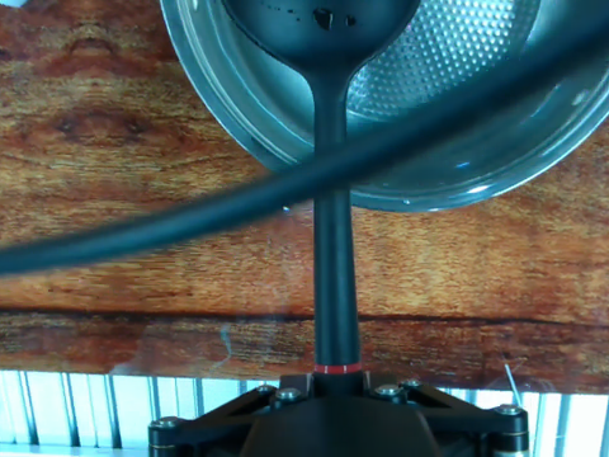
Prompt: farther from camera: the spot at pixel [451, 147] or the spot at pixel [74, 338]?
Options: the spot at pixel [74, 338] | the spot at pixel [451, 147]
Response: the spot at pixel [74, 338]

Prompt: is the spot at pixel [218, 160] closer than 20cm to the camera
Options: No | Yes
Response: No

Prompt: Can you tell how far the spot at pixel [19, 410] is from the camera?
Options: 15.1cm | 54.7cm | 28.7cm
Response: 54.7cm

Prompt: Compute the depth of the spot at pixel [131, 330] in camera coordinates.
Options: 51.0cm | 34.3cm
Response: 51.0cm

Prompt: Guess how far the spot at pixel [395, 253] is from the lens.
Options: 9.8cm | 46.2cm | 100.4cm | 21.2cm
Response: 46.2cm

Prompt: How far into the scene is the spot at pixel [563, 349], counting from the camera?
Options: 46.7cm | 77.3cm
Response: 46.7cm

